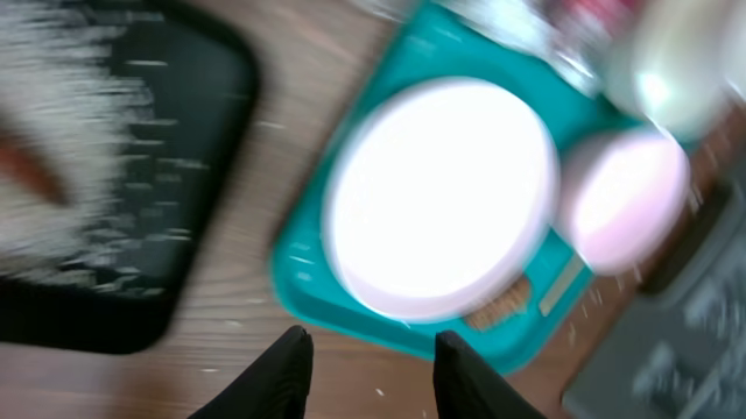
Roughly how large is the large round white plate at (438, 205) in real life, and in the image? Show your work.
Real size: about 18.5 cm
Edge pixels: (363, 303), (514, 96)
Size in the image = sqrt((514 - 363)^2 + (303 - 96)^2) = 256 px
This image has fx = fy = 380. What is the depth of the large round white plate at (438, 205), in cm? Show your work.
Distance = focal length * real size / size in the image = 380 * 18.5 / 256 = 27.5 cm
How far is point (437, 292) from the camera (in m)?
0.325
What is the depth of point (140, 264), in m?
0.231
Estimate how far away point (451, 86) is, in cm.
24.4
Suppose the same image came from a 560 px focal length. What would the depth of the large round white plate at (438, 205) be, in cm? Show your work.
Distance = focal length * real size / size in the image = 560 * 18.5 / 256 = 40.5 cm
